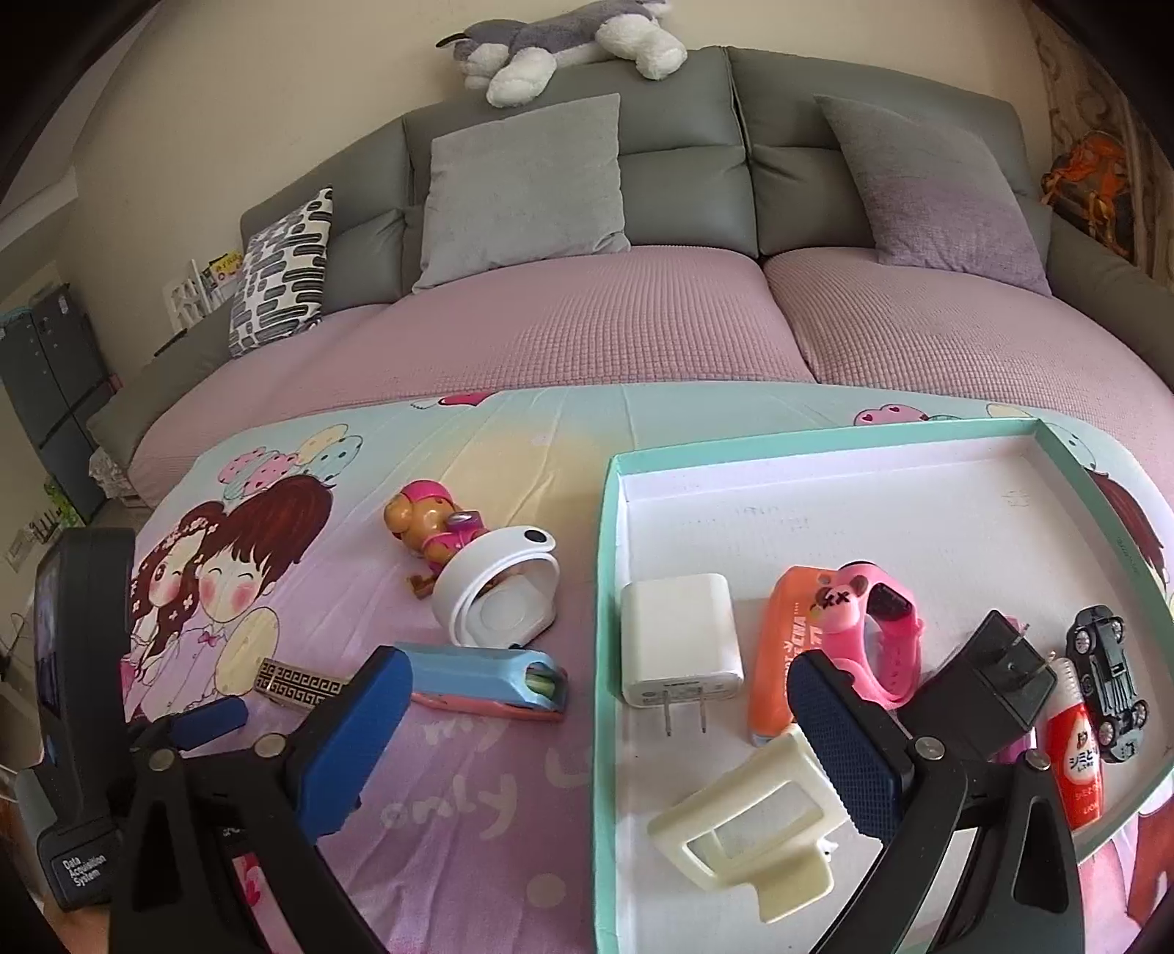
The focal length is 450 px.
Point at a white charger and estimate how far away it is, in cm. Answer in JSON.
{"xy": [679, 637], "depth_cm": 15.0}
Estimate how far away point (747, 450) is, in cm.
21.6
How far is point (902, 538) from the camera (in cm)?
18.5
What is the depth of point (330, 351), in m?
0.611
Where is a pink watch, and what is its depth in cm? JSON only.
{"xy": [862, 591], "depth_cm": 11.8}
